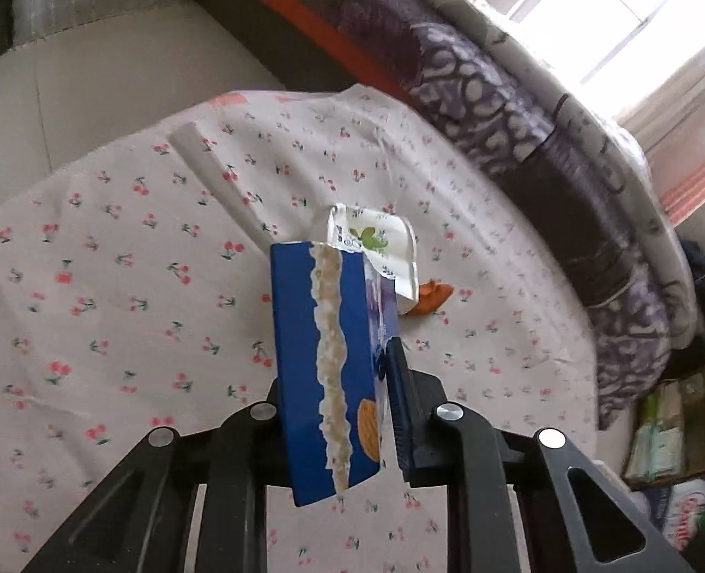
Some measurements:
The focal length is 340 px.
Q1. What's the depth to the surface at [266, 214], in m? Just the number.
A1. 0.252

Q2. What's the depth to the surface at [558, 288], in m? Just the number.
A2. 0.416

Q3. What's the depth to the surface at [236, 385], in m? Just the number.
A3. 0.199

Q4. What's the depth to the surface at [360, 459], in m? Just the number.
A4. 0.072

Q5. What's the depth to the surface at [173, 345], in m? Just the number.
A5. 0.189

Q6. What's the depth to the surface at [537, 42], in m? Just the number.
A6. 1.700

